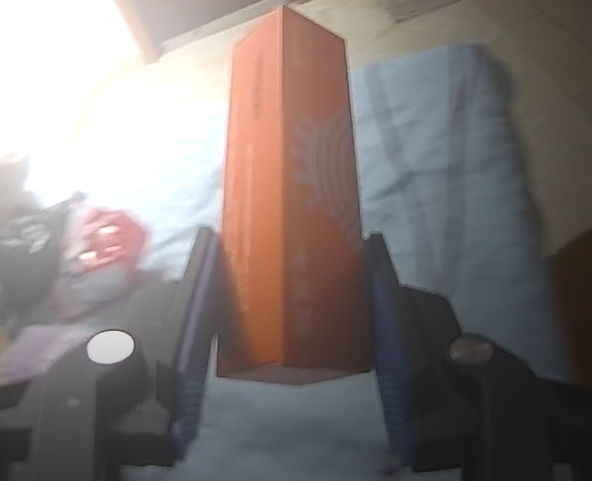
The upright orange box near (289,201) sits 10.8 cm from the camera.
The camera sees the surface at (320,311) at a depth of 10.4 cm.
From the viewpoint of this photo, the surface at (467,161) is 24.1 cm away.
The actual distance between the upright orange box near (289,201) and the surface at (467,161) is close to 15.8 cm.
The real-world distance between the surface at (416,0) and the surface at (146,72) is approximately 138.4 cm.
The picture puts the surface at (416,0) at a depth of 188.2 cm.
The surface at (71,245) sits 26.5 cm from the camera.
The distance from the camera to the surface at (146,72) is 252.3 cm.
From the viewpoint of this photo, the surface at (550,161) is 120.6 cm away.
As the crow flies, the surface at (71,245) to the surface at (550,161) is 120.9 cm.
